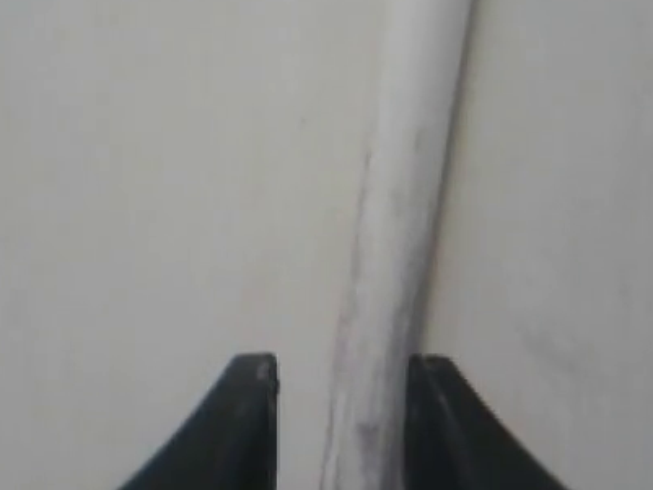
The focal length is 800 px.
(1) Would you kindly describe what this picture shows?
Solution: A blurry close-up shows a long, whitish, scuffed rod-like object against a pale surface, with two dark gripper tips at the bottom.
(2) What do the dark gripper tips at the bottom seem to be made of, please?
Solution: Possibly black plastic or rubber
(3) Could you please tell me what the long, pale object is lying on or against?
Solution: It is against a plain, light-coloured surface.
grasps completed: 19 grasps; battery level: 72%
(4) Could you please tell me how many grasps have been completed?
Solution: 19 grasps
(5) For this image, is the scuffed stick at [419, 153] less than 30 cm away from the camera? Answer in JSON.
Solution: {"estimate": true}
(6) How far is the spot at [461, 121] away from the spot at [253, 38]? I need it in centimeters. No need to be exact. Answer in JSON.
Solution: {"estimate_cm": 4}
